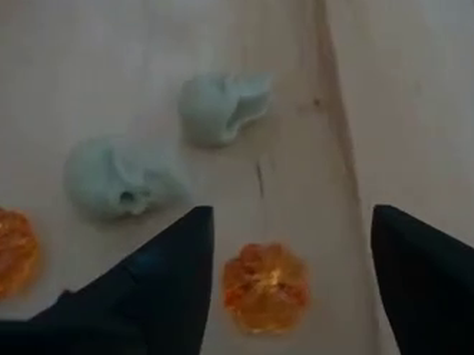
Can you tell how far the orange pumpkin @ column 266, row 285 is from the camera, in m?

roughly 0.119 m

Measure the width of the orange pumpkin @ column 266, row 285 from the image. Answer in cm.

roughly 2.2 cm

